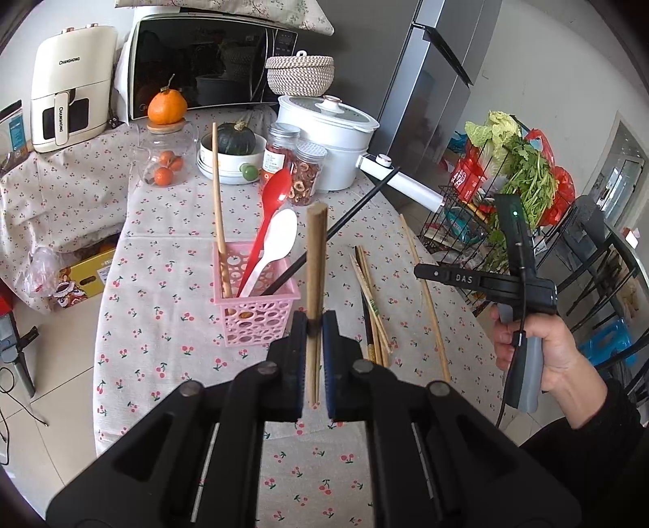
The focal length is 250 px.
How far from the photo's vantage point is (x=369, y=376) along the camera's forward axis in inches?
2.86

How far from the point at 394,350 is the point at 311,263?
27.4 centimetres

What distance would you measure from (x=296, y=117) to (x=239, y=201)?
198 millimetres

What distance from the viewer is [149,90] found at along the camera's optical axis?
36.5 cm

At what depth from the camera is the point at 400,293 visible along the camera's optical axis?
39.5 cm

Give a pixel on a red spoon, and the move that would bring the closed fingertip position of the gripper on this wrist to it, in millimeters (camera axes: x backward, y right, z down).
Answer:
[272, 211], offset (-107, -40, -77)

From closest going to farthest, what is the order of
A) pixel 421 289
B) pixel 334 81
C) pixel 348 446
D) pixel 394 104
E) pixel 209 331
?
pixel 348 446 → pixel 209 331 → pixel 421 289 → pixel 394 104 → pixel 334 81

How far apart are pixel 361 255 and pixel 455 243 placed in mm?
311

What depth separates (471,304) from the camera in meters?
0.56

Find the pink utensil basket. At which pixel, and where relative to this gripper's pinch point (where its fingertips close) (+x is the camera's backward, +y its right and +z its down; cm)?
[256,321], offset (-10.8, -5.7, 3.1)

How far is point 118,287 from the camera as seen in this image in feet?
0.87

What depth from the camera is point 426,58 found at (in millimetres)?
474

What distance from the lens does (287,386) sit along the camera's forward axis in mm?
72

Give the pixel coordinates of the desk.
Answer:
(170,293)

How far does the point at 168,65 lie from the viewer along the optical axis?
0.35 m

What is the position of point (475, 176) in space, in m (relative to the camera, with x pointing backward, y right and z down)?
(-0.475, 0.380, -0.186)

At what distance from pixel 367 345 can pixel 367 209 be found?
336mm

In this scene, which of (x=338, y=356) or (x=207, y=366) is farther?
(x=207, y=366)

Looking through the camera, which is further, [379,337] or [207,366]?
[379,337]

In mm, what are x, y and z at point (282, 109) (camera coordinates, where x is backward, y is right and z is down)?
(-452, -65, -304)
